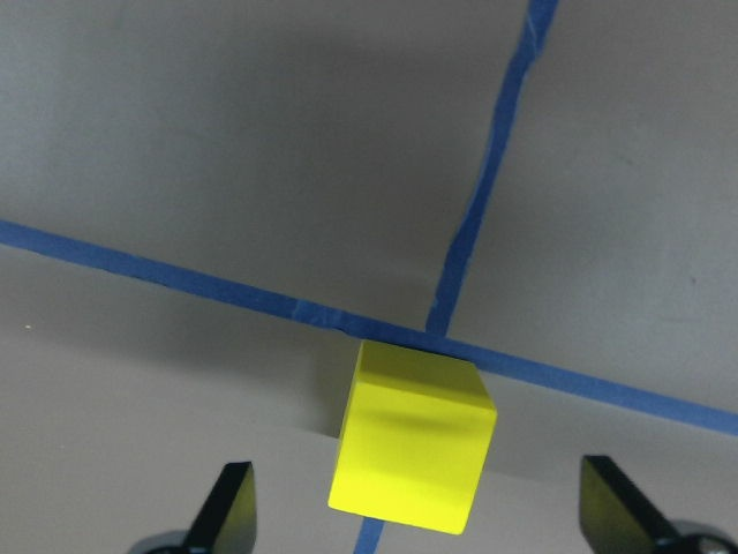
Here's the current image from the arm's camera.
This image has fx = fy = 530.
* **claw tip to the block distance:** 25 millimetres
